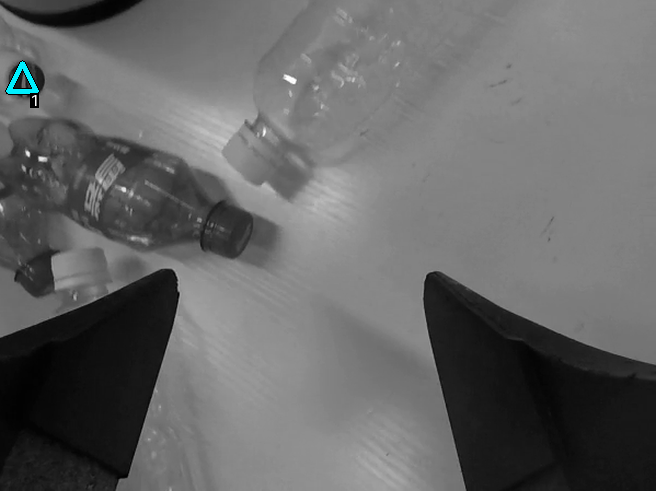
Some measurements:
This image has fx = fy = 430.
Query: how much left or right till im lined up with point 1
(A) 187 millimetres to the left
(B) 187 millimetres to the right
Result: (A) 187 millimetres to the left
